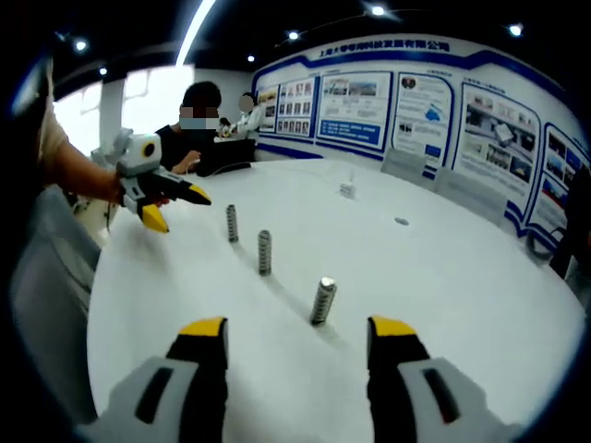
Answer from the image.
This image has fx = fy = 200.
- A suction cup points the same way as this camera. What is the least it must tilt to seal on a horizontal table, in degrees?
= 63
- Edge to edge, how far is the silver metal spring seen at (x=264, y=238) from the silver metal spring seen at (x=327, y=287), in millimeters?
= 81
